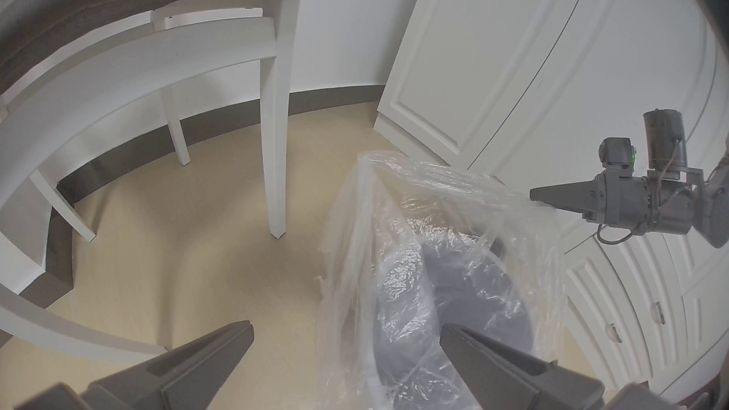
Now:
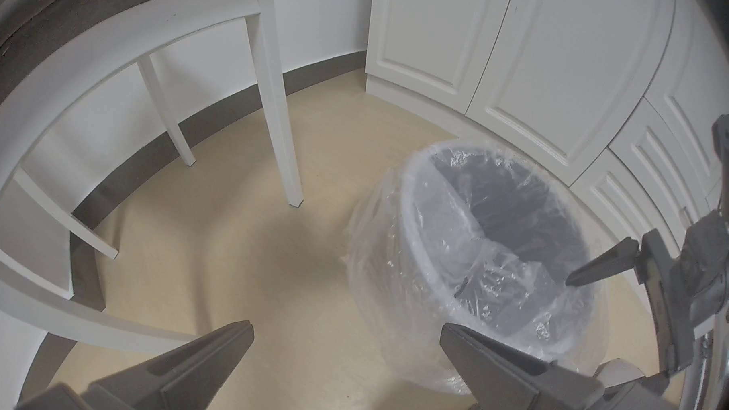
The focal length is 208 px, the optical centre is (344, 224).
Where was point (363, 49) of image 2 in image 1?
[381, 84]
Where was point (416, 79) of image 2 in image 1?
[423, 130]
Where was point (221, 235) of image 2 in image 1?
[197, 248]
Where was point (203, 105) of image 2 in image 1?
[210, 106]
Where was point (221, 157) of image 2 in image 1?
[216, 164]
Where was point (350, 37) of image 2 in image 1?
[372, 70]
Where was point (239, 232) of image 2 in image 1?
[216, 250]
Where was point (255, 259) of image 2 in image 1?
[226, 282]
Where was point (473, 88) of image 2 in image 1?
[476, 152]
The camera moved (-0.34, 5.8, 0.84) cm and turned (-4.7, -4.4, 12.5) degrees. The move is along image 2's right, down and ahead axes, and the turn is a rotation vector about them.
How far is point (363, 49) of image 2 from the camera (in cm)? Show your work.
Same point in image 1: (381, 84)
Lens distortion: too large to triangulate
Depth by eye: about 85.6 cm
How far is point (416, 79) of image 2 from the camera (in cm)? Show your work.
Same point in image 1: (423, 130)
Lens distortion: too large to triangulate
Depth by eye: about 57.8 cm
